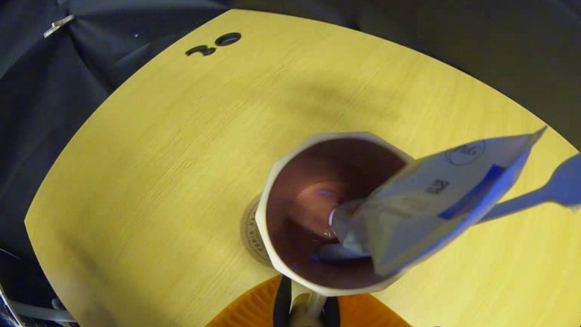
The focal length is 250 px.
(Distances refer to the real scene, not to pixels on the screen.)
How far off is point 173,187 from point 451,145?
1.127 feet

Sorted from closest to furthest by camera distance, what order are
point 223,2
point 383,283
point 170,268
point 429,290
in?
point 383,283, point 429,290, point 170,268, point 223,2

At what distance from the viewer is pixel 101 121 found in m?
0.354

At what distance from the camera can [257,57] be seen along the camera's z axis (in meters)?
0.370

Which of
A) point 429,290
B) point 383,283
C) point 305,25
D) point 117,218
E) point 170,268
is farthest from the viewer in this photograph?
point 305,25

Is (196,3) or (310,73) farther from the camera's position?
(196,3)

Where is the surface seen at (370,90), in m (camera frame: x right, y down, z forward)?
(0.107, -0.113, 0.308)

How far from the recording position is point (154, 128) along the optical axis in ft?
1.039

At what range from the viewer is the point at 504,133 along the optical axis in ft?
0.821

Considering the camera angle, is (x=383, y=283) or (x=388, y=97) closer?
(x=383, y=283)

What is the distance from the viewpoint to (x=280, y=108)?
1.003 feet

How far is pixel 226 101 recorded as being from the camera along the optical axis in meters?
0.323

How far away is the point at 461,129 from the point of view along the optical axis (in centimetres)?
26.3

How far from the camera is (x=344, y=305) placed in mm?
99

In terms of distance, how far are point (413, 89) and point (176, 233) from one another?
0.372m

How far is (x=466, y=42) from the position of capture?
0.244 meters

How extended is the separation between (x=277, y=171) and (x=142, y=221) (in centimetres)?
23.3

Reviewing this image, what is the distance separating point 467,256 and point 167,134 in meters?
0.406

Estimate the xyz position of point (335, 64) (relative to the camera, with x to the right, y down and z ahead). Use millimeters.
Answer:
(68, -171, 341)

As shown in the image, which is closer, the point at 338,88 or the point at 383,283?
the point at 383,283

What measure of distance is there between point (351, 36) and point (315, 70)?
0.439 feet

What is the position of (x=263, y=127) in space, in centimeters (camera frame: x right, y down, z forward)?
(-3.3, -5.0, 29.3)

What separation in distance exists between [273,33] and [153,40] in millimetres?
373
